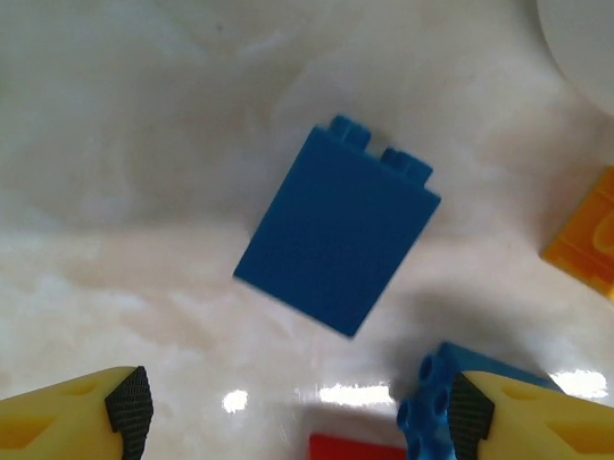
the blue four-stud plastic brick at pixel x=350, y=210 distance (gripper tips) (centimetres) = 4
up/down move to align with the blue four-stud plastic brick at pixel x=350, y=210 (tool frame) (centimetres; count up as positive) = 3
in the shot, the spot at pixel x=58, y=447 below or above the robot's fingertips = below
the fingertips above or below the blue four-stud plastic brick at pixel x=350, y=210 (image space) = below
